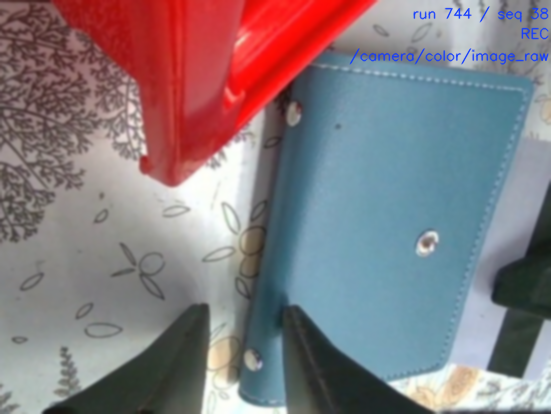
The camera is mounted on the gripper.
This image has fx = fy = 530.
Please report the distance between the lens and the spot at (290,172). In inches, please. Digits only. 5.5
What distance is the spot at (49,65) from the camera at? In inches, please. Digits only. 4.2
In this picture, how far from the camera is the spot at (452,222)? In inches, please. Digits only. 6.5
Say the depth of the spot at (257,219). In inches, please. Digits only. 6.0
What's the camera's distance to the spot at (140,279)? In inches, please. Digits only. 5.3
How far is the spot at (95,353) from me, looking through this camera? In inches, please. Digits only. 5.2
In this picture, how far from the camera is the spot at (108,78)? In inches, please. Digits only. 4.5
